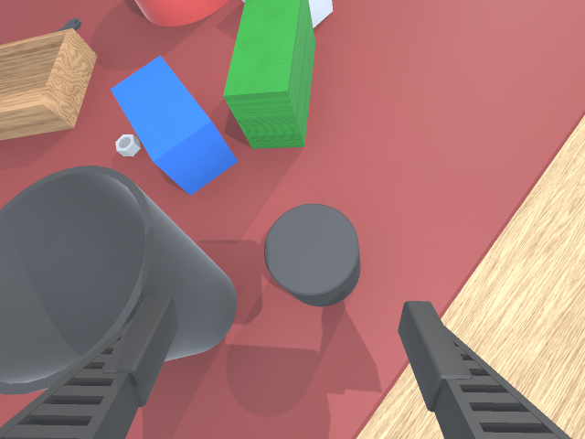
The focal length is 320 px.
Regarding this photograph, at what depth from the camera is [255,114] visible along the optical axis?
207 millimetres

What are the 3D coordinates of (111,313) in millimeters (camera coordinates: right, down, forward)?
(-96, 50, 172)

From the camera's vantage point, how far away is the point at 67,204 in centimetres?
13.8

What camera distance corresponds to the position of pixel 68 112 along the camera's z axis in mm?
292

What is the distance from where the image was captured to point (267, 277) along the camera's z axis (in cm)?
20.3

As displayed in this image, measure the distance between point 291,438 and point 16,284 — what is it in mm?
145

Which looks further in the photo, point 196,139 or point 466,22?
point 466,22

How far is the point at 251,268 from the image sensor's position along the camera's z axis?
20.7 cm

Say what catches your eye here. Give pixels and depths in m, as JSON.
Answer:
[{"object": "block", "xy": [173, 126], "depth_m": 0.206}, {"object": "key", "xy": [71, 24], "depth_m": 0.362}, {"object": "cup", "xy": [94, 273], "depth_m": 0.165}, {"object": "cylinder", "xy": [313, 254], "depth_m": 0.160}, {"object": "tray", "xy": [31, 78], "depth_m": 0.338}, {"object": "nut", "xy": [125, 144], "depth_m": 0.271}]

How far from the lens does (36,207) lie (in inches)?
5.19

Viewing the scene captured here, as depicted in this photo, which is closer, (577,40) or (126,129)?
(577,40)

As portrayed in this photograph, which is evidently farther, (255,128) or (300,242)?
(255,128)

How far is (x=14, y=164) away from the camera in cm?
29.6

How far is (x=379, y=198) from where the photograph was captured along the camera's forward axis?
20.7cm

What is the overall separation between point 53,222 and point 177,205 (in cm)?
10.1

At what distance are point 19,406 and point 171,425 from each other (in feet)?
0.35

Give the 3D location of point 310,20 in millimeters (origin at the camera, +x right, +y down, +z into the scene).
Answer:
(14, -153, 248)

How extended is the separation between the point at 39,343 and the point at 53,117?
0.23 meters
